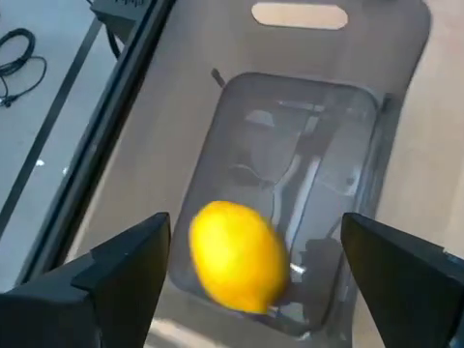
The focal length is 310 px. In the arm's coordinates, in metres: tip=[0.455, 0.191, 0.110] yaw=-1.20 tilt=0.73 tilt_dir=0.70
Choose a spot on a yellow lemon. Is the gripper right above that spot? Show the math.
Yellow lemon: pixel (238, 256)
Spot straight below the gripper: (289, 255)
Offset right in the picture ≈ -0.019 m
Offset up in the picture ≈ -0.004 m
Picture right, in the arm's axes = (cos(yaw), sin(yaw)) = (cos(-1.20), sin(-1.20)) = (0.362, -0.932)
Picture up, in the arm's axes = (-sin(yaw), cos(yaw)) = (0.932, 0.362)
Move = offset right · picture right + offset up · picture up = -0.019 · (0.362, -0.932) + (-0.004) · (0.932, 0.362) = (-0.011, 0.016) m
Target = tip + move = (0.455, 0.191) + (-0.011, 0.016) = (0.444, 0.207) m
Length of the move = √((-0.011)² + 0.016²) = 0.019 m
Lined up (within 0.02 m)? 0.019 < 0.02, so yes
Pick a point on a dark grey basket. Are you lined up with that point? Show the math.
Dark grey basket: pixel (306, 145)
Spot straight below the gripper: (289, 255)
Offset right in the picture ≈ 0.017 m
Offset up in the picture ≈ 0.073 m
Picture right, in the arm's axes = (cos(yaw), sin(yaw)) = (cos(-1.20), sin(-1.20)) = (0.362, -0.932)
Picture up, in the arm's axes = (-sin(yaw), cos(yaw)) = (0.932, 0.362)
Move = offset right · picture right + offset up · picture up = 0.017 · (0.362, -0.932) + 0.073 · (0.932, 0.362) = (0.074, 0.011) m
Target = tip + move = (0.455, 0.191) + (0.074, 0.011) = (0.529, 0.202) m
Length of the move = √(0.074² + 0.011²) = 0.075 m
Lined up (within 0.02 m)? 0.075 ≥ 0.02, so no
